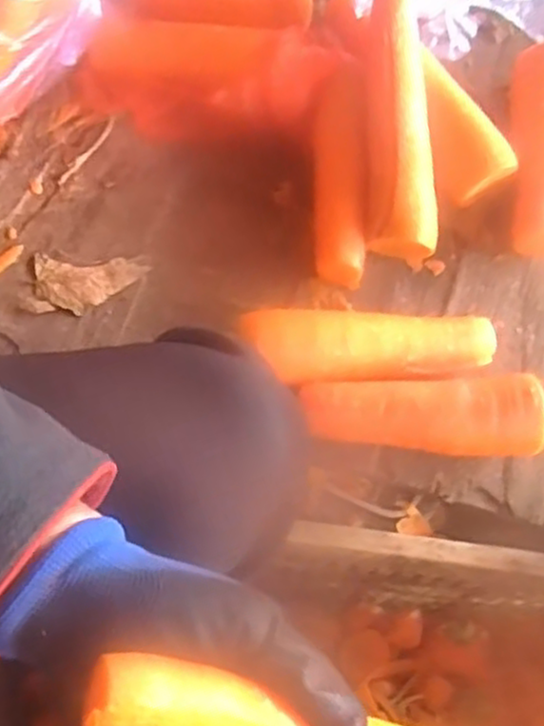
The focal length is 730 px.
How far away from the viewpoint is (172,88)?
633 mm

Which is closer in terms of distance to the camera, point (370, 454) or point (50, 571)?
point (50, 571)

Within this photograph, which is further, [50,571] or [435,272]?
[435,272]

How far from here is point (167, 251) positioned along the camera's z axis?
590 mm

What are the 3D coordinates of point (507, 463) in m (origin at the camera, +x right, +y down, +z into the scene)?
(0.167, 0.074, 0.516)

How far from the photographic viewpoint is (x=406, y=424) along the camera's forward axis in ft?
1.618

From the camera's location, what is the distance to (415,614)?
616 millimetres

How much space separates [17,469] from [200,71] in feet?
1.466

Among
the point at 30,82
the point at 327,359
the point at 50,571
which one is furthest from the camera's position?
the point at 30,82

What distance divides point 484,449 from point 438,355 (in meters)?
0.073

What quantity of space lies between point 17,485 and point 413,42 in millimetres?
442

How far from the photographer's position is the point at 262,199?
2.000 ft

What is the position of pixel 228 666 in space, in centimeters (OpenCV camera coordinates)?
(-1.7, 12.1, 27.5)

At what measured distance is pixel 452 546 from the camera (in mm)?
497

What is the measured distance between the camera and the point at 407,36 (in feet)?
1.859

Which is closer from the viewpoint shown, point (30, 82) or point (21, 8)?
point (21, 8)

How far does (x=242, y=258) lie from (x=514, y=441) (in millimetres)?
251

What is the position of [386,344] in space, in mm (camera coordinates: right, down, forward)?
(78, -9, 509)

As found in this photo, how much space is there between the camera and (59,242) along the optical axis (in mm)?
593

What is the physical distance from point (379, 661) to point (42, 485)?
43.2 centimetres

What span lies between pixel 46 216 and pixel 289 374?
248mm

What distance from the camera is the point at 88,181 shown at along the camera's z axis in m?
0.614

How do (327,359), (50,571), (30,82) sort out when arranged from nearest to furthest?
(50,571) → (327,359) → (30,82)
